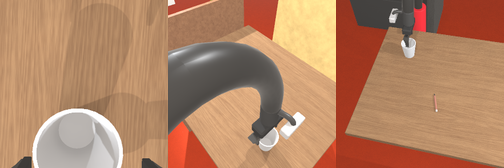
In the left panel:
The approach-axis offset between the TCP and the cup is 0.082 metres.
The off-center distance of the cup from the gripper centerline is 0.004 metres to the left.
